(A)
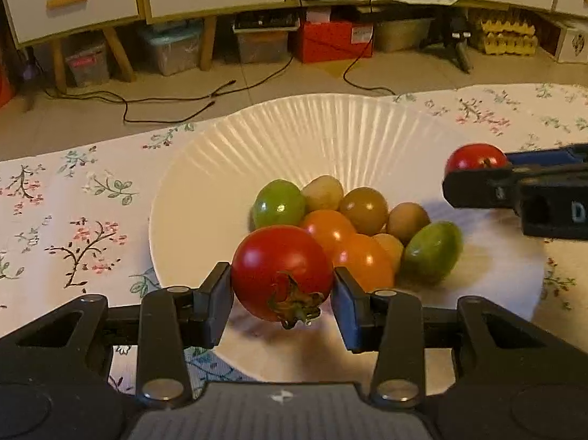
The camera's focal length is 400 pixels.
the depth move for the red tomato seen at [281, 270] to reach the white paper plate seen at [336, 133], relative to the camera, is farther
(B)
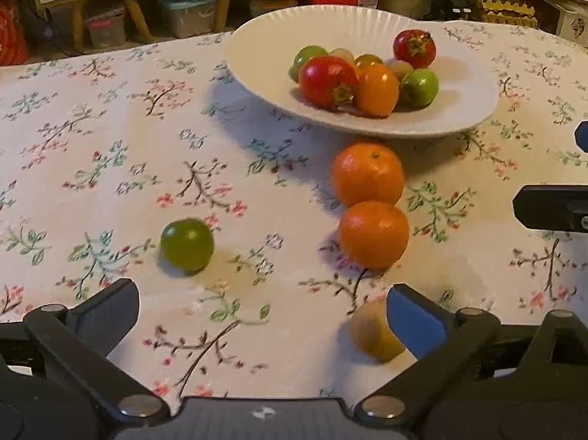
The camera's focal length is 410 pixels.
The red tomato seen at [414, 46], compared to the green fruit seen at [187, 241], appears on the right side in the image.
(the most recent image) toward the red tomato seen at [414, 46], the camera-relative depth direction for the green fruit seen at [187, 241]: farther
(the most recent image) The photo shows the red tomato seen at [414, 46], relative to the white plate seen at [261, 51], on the right.
